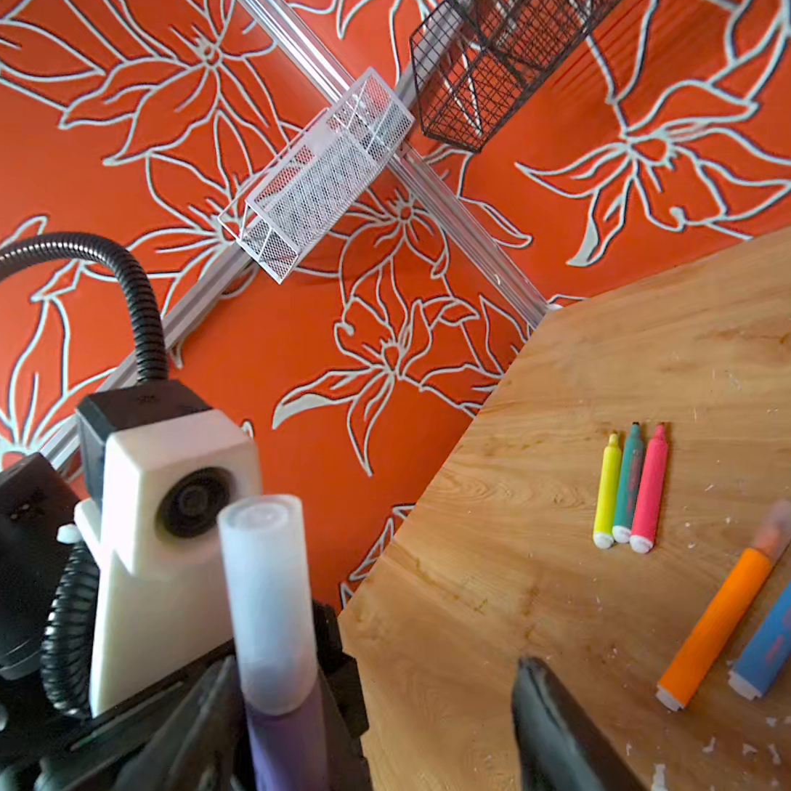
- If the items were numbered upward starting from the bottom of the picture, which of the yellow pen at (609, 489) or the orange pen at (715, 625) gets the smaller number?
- the orange pen
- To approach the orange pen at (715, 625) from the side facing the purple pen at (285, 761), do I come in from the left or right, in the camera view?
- left
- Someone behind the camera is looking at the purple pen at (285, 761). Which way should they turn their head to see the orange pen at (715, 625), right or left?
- right
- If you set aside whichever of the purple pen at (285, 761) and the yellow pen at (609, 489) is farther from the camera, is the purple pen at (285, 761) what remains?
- yes
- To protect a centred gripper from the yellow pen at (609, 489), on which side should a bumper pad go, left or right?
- right
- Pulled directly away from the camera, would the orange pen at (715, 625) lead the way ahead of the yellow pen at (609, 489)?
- no
